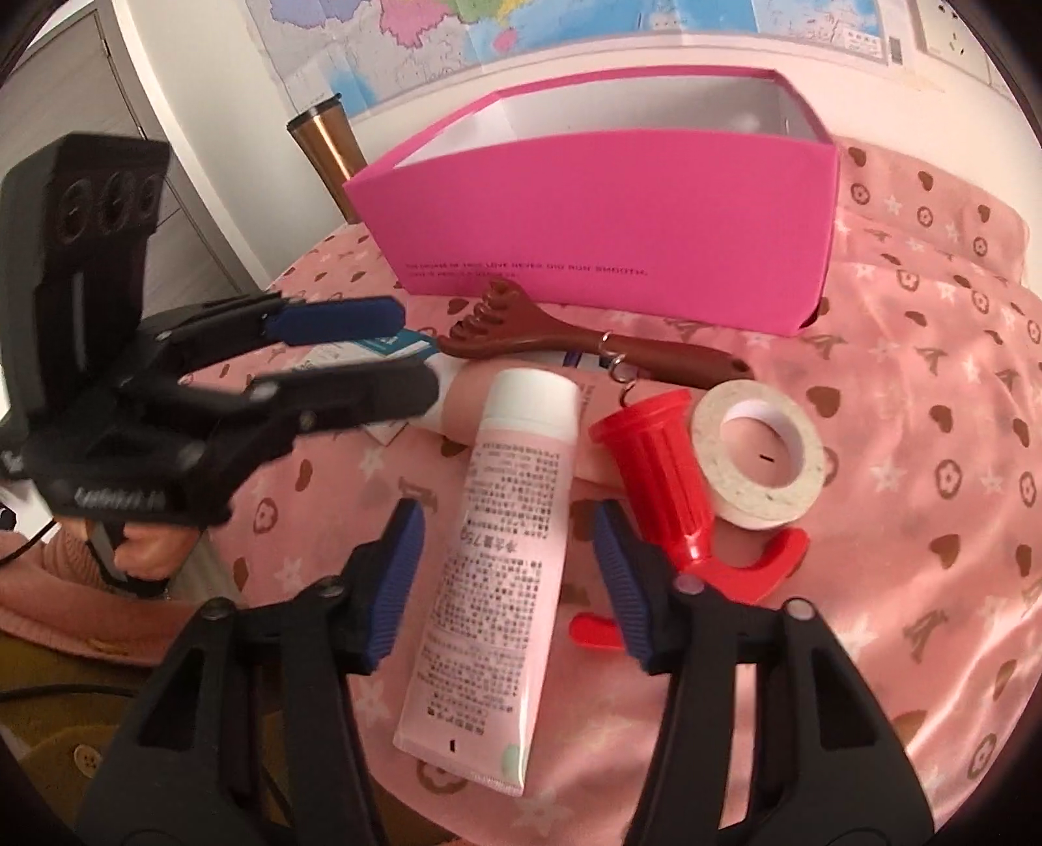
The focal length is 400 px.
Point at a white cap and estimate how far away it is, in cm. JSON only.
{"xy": [531, 403], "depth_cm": 13.8}
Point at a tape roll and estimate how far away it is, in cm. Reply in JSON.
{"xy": [756, 450], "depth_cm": 13.3}
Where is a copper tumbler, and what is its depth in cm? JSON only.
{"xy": [326, 144], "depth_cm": 41.2}
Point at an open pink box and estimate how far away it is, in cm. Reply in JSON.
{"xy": [619, 215], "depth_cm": 16.7}
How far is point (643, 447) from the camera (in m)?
0.11
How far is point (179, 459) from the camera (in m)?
0.06
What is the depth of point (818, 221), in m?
0.11
